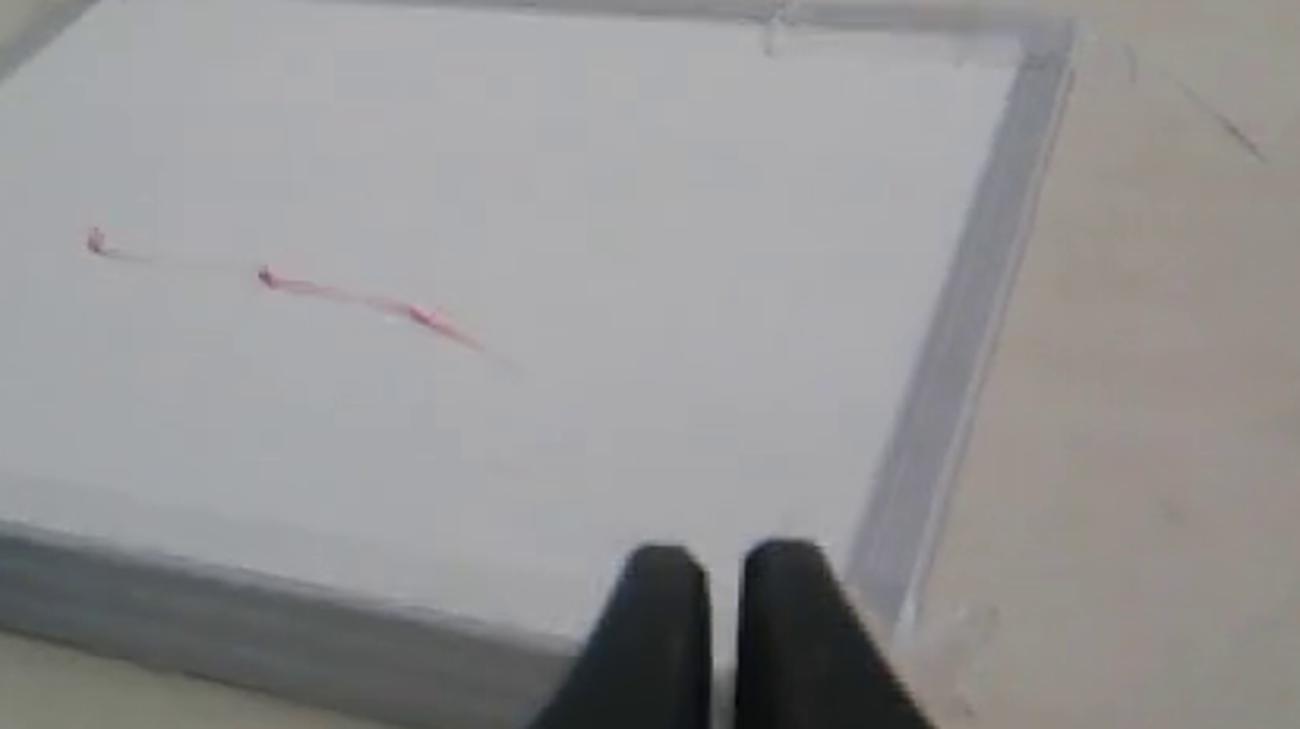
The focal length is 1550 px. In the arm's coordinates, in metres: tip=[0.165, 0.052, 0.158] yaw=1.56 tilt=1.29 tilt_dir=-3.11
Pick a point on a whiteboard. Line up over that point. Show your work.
Whiteboard: pixel (522, 241)
Spot straight below the gripper: below the image
Offset right in the image ≈ -0.087 m
Offset up in the image ≈ 0.301 m
Image right, in the arm's axes = (cos(yaw), sin(yaw)) = (cos(1.56), sin(1.56)) = (0.011, 1.000)
Image up, in the arm's axes = (-sin(yaw), cos(yaw)) = (-1.000, 0.011)
Move = offset right · image right + offset up · image up = -0.087 · (0.011, 1.000) + 0.301 · (-1.000, 0.011) = (-0.302, -0.084) m
New position = tip + move = (0.165, 0.052) + (-0.302, -0.084) = (-0.137, -0.032) m
Length of the move = √((-0.302)² + (-0.084)²) = 0.313 m
Already lined up (within 0.02 m)? 0.313 ≥ 0.02, so no
